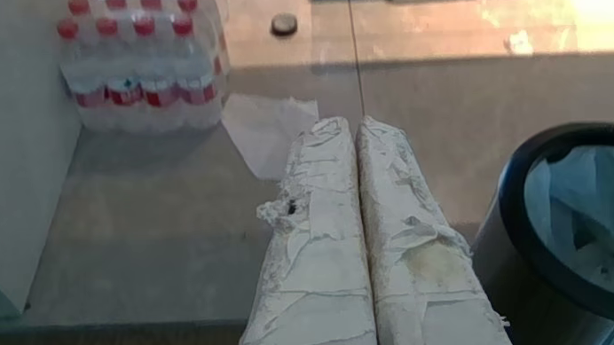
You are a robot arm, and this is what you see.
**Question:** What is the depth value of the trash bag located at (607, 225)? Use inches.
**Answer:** About 23.5 inches.

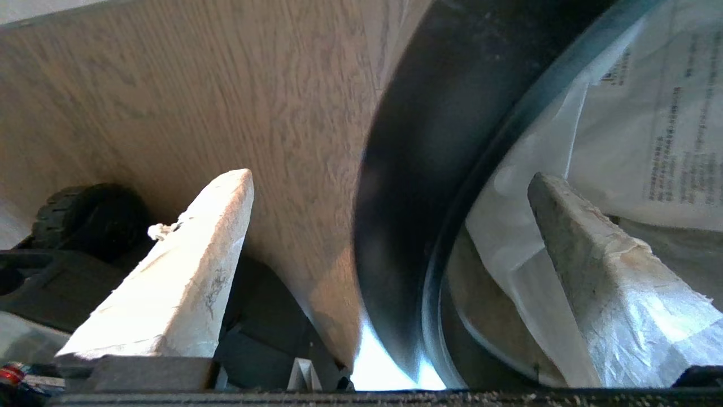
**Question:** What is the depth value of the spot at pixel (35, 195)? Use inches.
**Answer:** About 24.8 inches.

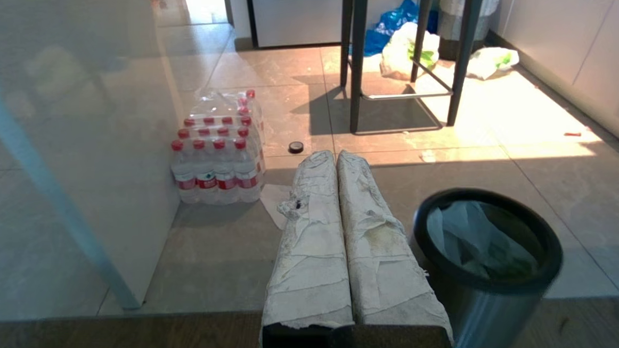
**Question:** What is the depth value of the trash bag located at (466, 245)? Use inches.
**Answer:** About 25.2 inches.

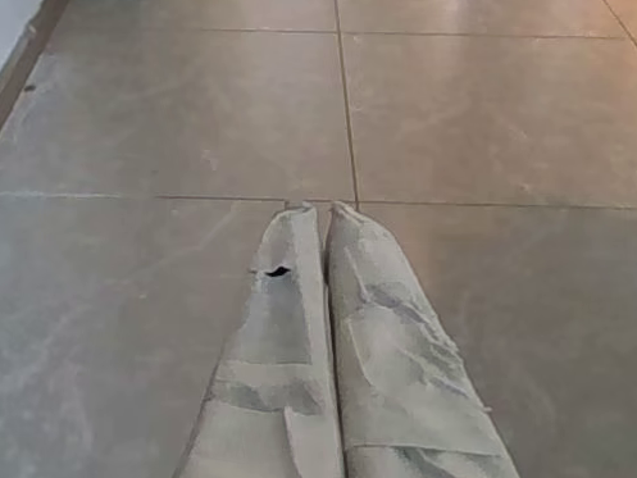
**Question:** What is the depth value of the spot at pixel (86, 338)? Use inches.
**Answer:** About 40.3 inches.

